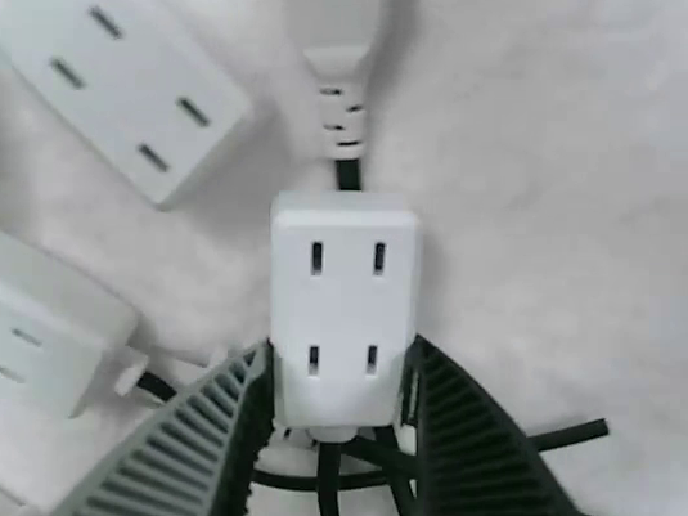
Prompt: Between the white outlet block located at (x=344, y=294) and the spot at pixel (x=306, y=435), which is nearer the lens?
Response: the white outlet block located at (x=344, y=294)

